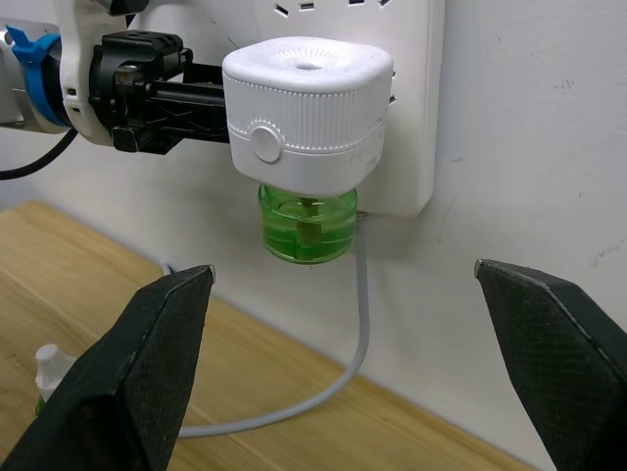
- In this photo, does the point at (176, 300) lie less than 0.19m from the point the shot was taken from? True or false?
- True.
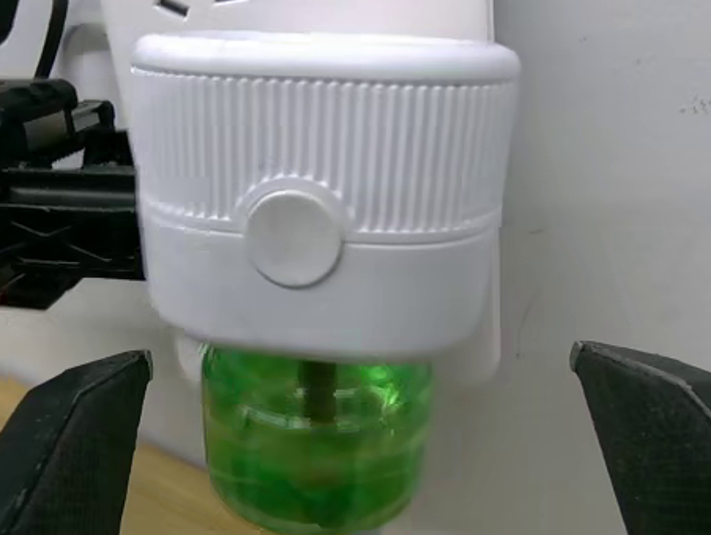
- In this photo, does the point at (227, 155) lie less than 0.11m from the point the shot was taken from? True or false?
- True.
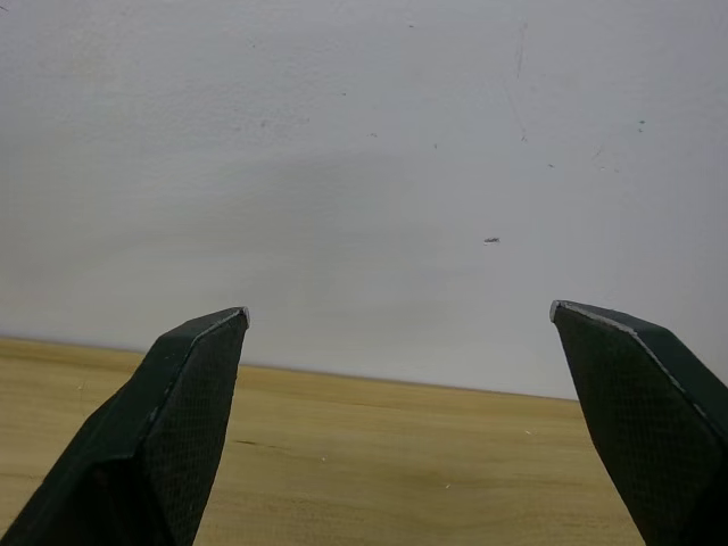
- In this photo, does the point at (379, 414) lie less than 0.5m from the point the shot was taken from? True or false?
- True.
